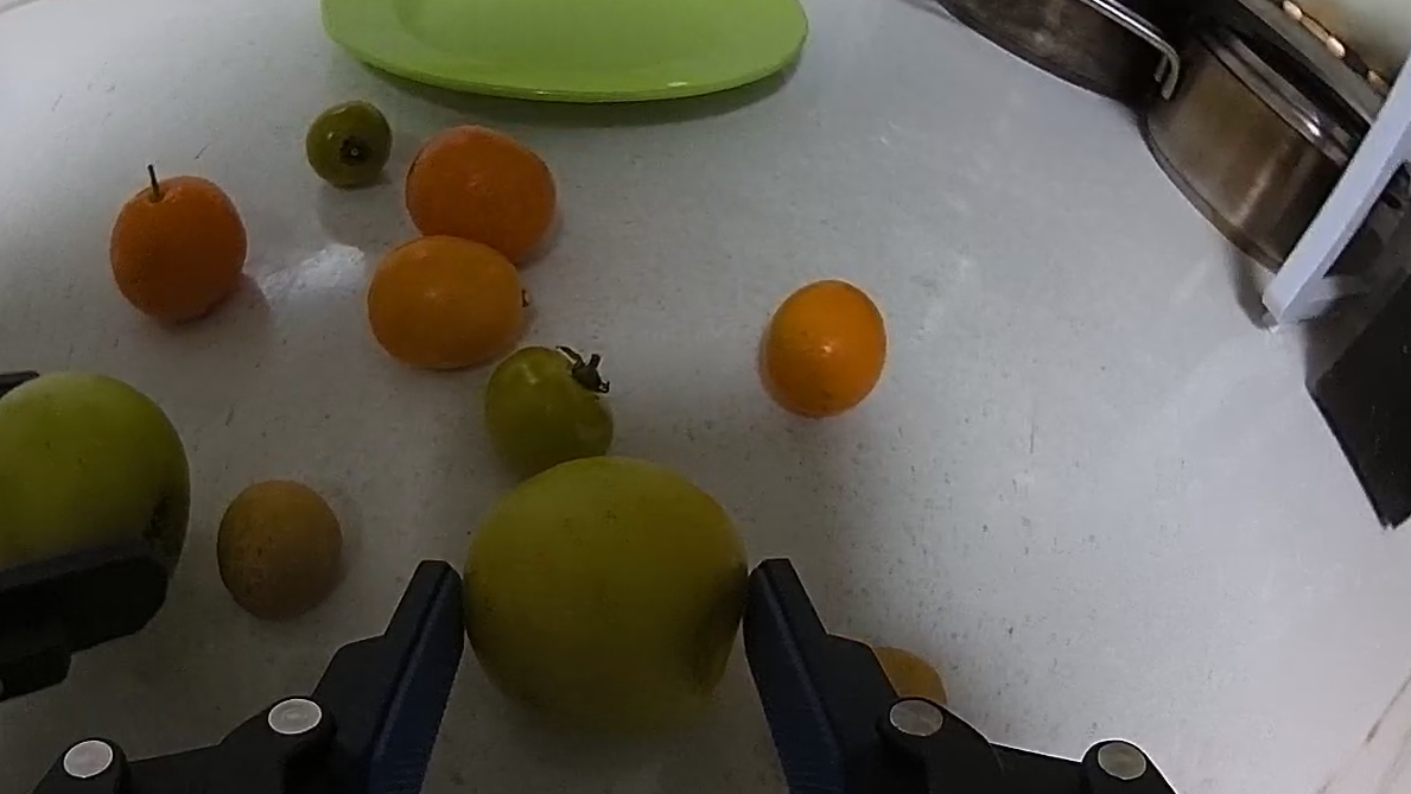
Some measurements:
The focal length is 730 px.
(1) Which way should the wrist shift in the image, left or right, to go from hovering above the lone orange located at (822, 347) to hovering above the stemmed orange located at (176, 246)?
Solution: Left
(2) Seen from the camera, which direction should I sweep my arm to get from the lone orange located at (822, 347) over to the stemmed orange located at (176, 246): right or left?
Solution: Left
